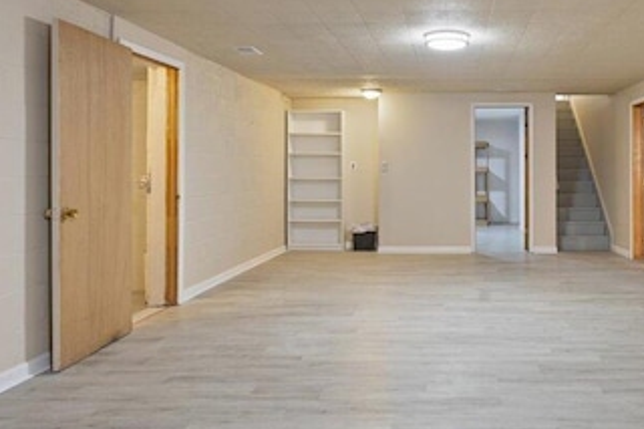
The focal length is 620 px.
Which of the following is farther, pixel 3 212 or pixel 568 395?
pixel 3 212

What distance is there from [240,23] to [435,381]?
119 inches

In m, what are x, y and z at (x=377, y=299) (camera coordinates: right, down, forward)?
(0.55, 0.78, 5.84)

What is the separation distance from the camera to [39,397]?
146 inches

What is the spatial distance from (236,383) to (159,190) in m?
2.75

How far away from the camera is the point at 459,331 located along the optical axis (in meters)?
4.56

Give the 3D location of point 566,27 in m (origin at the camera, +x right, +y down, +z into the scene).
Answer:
(1.90, -1.46, 4.45)

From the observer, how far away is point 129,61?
4.83 metres

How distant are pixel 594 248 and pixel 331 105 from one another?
15.1ft

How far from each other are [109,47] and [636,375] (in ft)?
13.3

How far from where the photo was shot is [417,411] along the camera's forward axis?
313 centimetres

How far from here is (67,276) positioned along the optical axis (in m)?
4.17

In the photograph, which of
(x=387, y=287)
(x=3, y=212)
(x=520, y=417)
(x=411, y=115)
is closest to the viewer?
(x=520, y=417)

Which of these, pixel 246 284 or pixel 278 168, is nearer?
pixel 246 284

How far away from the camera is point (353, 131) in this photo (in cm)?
961

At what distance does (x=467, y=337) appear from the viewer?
173 inches

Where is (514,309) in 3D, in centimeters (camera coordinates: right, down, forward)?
(167, 82, 518)

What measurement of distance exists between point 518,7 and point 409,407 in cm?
267

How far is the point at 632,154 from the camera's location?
753 cm

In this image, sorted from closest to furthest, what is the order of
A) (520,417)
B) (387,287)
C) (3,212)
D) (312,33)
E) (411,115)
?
(520,417), (3,212), (312,33), (387,287), (411,115)

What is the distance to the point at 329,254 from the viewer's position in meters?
9.07

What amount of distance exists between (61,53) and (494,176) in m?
11.2

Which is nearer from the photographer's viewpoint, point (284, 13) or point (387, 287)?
point (284, 13)
